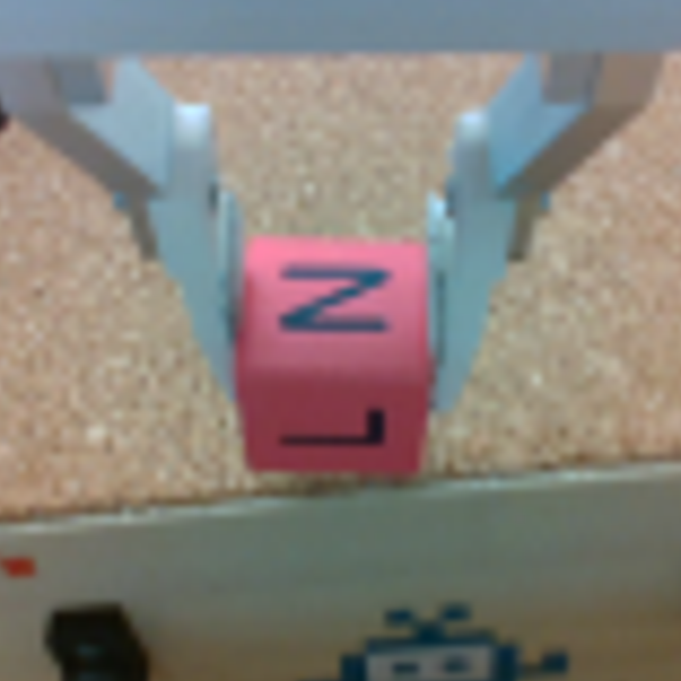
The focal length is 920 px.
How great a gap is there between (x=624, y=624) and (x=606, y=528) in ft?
0.187

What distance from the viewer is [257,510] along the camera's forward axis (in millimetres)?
234

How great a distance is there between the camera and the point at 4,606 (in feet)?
0.851

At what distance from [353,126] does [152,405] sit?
136mm

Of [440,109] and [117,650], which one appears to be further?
[440,109]

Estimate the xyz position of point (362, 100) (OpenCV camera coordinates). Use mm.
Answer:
(8, -89, 340)

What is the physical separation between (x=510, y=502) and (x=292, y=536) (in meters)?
0.058

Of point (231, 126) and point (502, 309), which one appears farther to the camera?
point (231, 126)

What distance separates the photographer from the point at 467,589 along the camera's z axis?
26.6 cm

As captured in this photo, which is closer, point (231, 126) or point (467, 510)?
point (467, 510)

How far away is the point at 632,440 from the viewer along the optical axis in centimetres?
22.9

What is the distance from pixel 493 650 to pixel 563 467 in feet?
0.306

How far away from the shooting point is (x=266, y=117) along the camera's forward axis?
13.28 inches

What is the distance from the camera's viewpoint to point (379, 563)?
0.254m

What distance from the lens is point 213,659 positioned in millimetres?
288

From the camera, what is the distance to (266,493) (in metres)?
0.231

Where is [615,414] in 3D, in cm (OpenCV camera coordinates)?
(7.0, 1.9, 23.4)

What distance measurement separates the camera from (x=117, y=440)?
0.241 meters

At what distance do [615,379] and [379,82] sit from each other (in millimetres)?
162

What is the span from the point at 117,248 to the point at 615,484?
0.167 m

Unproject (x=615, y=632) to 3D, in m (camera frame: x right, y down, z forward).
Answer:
(0.087, 0.093, 0.290)
